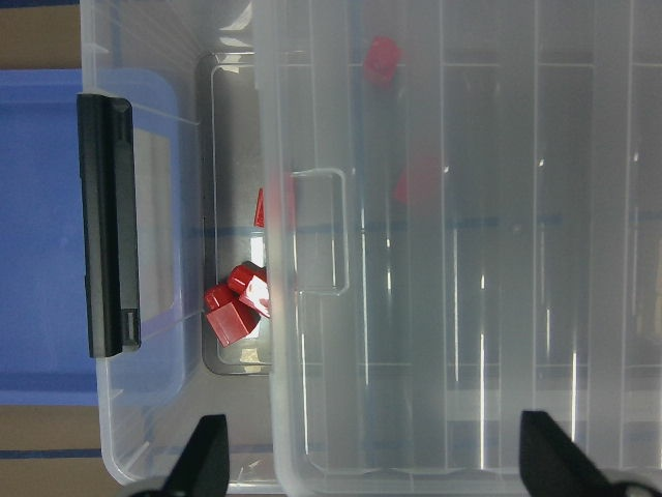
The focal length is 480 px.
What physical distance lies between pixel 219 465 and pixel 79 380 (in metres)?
0.451

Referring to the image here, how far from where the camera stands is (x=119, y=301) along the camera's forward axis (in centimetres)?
34.0

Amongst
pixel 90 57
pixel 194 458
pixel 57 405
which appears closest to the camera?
pixel 194 458

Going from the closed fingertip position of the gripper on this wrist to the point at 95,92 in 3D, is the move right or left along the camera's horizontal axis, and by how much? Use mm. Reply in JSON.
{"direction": "left", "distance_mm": 170}

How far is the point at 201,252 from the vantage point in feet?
1.616

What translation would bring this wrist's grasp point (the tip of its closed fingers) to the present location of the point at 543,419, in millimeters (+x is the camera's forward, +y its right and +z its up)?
(-27, 46, 10)

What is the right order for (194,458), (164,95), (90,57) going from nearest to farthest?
(194,458)
(90,57)
(164,95)

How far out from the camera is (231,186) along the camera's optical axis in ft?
1.608

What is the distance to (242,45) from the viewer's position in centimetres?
47.3

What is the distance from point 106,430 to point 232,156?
27.3 cm

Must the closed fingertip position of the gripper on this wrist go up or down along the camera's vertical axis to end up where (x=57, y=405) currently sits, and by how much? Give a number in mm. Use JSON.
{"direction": "down", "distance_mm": 110}

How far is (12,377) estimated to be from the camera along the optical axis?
0.513m

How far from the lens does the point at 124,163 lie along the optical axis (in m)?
0.331

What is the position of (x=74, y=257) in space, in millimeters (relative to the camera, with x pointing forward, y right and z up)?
(501, -270, -7)

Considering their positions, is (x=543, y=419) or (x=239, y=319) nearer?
(x=543, y=419)

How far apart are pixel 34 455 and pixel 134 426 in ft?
0.790

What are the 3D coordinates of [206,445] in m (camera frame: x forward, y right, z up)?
(0.125, -0.033, -0.051)

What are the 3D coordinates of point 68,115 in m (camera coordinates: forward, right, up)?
(0.487, -0.269, 0.137)

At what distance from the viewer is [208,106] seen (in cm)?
48.2

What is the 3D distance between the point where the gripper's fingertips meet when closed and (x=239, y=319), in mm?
324

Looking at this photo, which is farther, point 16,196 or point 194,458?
point 16,196

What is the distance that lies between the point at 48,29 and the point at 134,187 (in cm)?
26.9

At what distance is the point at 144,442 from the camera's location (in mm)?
397

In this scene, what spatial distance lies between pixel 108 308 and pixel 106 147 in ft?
0.361

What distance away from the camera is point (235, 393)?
51.1 cm

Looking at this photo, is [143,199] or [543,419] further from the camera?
[143,199]

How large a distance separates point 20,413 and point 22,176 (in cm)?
25.6
